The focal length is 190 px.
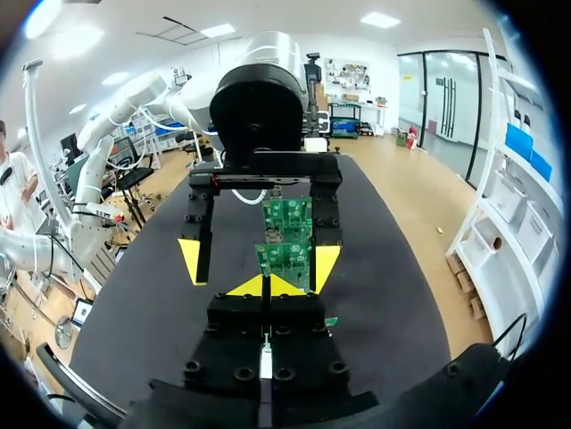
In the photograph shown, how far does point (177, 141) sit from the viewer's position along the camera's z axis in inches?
97.28

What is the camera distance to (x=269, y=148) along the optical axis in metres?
0.156

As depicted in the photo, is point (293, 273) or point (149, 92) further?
point (149, 92)

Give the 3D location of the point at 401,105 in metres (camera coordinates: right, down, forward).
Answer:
(2.956, -2.389, 3.117)

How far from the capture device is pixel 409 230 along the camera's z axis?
1290 millimetres

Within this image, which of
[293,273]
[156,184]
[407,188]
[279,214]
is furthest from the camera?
[156,184]

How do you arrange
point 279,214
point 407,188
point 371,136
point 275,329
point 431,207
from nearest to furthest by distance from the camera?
point 275,329, point 279,214, point 431,207, point 407,188, point 371,136

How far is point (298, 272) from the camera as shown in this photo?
19.7 cm

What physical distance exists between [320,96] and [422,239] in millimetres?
2332

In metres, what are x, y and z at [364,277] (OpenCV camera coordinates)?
(0.156, 0.119, 0.283)

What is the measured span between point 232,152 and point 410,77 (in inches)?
183.69

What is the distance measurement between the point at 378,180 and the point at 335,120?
1885mm

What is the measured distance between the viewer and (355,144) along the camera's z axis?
308.3cm

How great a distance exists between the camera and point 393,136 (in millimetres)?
3605

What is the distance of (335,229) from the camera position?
135 millimetres

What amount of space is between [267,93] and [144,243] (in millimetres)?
473

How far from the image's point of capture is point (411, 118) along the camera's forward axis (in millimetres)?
2992

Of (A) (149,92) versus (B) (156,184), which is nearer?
(A) (149,92)

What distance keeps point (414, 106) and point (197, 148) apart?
14.018ft

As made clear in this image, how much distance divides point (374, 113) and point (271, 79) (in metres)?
4.472

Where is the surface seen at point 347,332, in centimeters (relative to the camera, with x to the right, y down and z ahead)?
(10.4, 17.6, 21.0)

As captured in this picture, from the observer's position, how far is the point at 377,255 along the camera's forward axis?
0.317 metres
